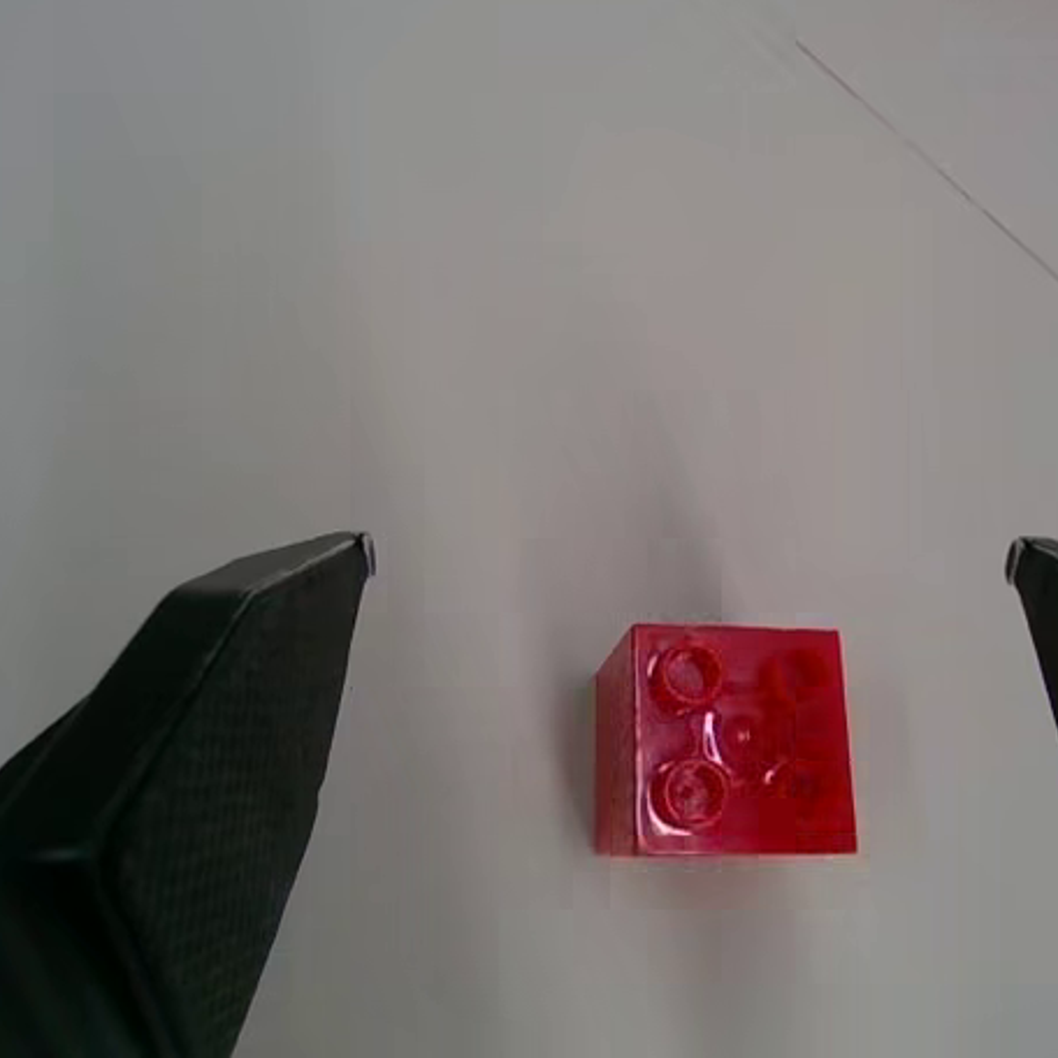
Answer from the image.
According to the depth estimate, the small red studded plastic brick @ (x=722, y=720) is 12 centimetres from the camera.
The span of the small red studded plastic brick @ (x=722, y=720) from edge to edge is 4 centimetres.
